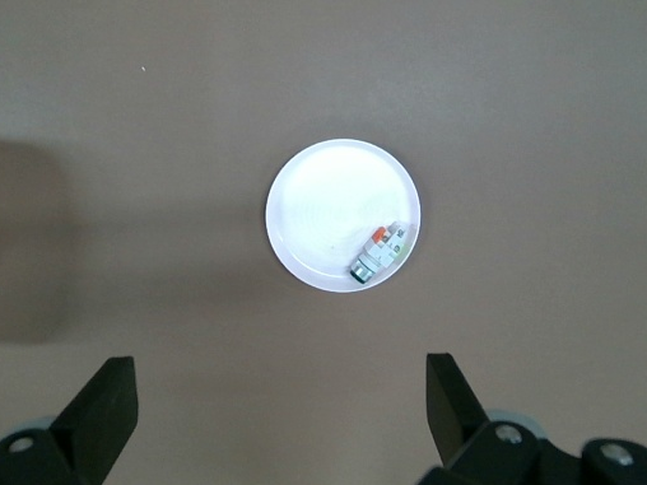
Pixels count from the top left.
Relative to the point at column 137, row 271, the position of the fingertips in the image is lower.
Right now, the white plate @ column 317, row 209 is 44.1 cm from the gripper tips.
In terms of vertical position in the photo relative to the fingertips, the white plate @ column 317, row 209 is further up.
